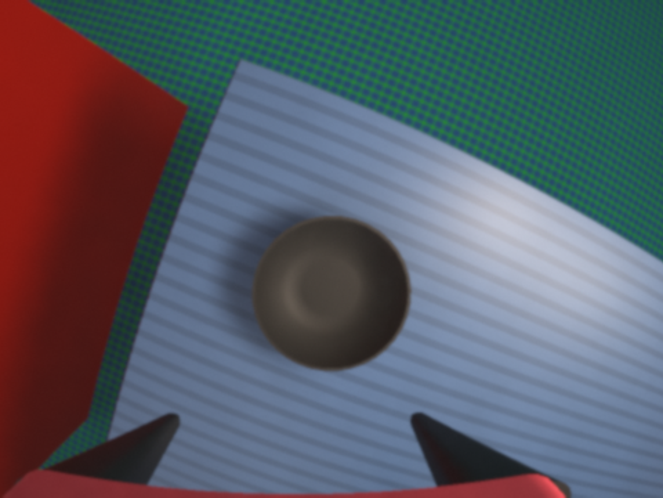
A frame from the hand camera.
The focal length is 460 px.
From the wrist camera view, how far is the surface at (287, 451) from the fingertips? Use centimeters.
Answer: roughly 37.7 centimeters
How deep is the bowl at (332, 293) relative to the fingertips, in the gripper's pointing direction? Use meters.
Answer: Something like 0.311 meters.
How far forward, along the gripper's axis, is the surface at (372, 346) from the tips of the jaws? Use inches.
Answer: Close to 11.3 inches.
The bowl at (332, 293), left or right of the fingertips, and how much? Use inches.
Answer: For the bowl at (332, 293): 1.0 inches to the right.
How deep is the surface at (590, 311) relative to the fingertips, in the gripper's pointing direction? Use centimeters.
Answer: Something like 31.4 centimeters.
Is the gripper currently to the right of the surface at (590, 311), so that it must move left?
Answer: no
